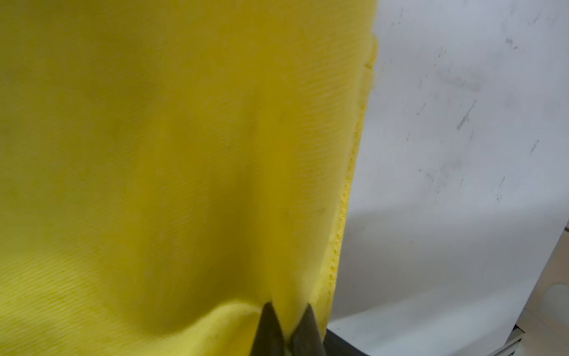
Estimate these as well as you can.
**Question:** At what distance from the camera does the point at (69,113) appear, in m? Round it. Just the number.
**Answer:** 0.08

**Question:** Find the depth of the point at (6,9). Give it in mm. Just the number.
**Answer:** 72

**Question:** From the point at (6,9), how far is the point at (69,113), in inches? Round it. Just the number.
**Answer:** 1

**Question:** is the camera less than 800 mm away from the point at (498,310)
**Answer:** Yep.

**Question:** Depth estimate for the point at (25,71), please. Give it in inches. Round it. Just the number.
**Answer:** 3

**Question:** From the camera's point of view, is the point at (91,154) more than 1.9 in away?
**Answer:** Yep.

